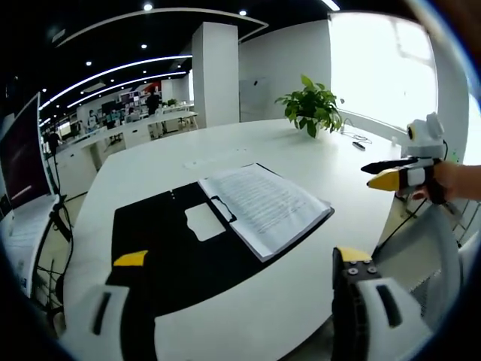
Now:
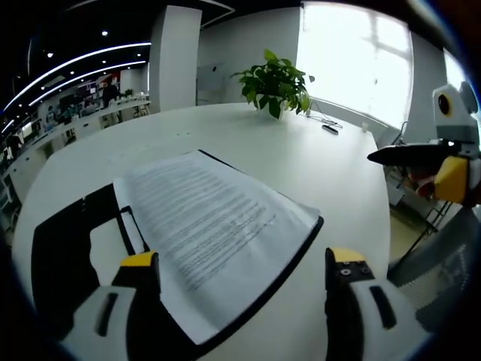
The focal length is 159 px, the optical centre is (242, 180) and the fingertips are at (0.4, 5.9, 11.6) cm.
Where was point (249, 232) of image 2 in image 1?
[291, 209]
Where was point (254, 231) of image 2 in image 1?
[293, 209]
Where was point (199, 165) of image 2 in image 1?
[259, 173]
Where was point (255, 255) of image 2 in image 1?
[293, 220]
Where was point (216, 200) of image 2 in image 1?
[273, 194]
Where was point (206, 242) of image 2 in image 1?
[268, 213]
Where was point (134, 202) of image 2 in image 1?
[220, 193]
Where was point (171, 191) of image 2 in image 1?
[245, 188]
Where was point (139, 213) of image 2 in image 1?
[226, 199]
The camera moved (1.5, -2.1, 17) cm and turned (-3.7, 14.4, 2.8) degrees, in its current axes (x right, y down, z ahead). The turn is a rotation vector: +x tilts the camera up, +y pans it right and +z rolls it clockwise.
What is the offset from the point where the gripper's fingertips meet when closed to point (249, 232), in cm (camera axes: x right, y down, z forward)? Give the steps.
In image 1: (291, 209)
Lens distortion: small
Without the rotation = (291, 209) rotated by (3.7, -14.4, -2.8) degrees = (250, 196)
Shift in y = 196 − 232 = -36 px
Pixels from centre = 196 − 180 = 16 px
Depth = (focal length × move down − pixels from centre × move ahead) / shift = (159 × (-2.1) − 16 × 17) / (-36) = (-333.9 − 272) / (-36) = -605.9 / (-36) = 16.8 cm
Right of the camera ≈ 0.8 cm
Down from the camera ≈ 5.7 cm
Offset = (right, down, depth) − fingertips = (0.8, 5.7, 16.8) − (0.4, 5.9, 11.6) = (0.4, -0.2, 5.2) cm
Between the fingers? no
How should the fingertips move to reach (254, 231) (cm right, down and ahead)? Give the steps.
In image 1: (293, 209)
Lens distortion: small
Without the rotation = (293, 209) rotated by (3.7, -14.4, -2.8) degrees = (252, 196)
Shift in y = 196 − 231 = -35 px
Pixels from centre = 196 − 180 = 16 px
Depth = (focal length × move down − pixels from centre × move ahead) / shift = (159 × (-2.1) − 16 × 17) / (-35) = (-333.9 − 272) / (-35) = -605.9 / (-35) = 17.3 cm
Right of the camera ≈ 1.4 cm
Down from the camera ≈ 5.8 cm
Offset = (right, down, depth) − fingertips = (1.4, 5.8, 17.3) − (0.4, 5.9, 11.6) = (1.0, -0.1, 5.7) cm
Between the fingers? no
